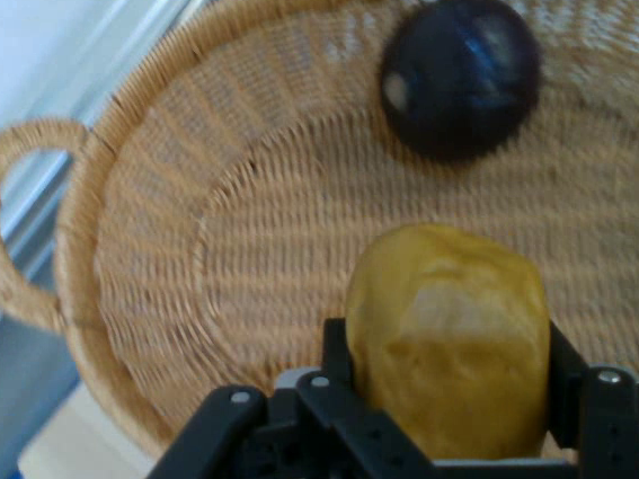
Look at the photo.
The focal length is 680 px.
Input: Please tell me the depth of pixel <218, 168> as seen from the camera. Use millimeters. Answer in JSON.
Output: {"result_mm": 395}
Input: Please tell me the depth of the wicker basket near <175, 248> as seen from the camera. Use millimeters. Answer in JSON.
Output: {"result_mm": 382}
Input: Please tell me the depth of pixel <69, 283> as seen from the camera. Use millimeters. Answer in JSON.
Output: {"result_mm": 322}
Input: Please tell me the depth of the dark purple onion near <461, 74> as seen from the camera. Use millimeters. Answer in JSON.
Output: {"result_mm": 316}
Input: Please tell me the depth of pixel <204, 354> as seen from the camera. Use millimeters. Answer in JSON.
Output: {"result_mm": 358}
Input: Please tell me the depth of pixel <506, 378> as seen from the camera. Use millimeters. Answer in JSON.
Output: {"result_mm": 148}
